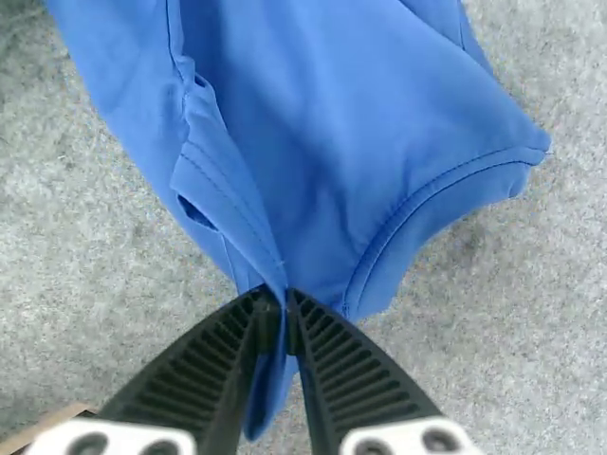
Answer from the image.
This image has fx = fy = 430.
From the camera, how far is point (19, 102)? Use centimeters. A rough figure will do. The depth is 20 centimeters.
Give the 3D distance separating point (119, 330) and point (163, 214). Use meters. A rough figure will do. I get 0.07 meters.
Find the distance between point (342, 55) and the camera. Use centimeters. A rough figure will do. 20 centimeters, roughly.
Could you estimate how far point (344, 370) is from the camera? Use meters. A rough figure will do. Depth: 0.10 meters.
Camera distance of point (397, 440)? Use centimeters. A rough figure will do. Roughly 7 centimeters.
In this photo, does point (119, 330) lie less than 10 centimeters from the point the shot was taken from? No.
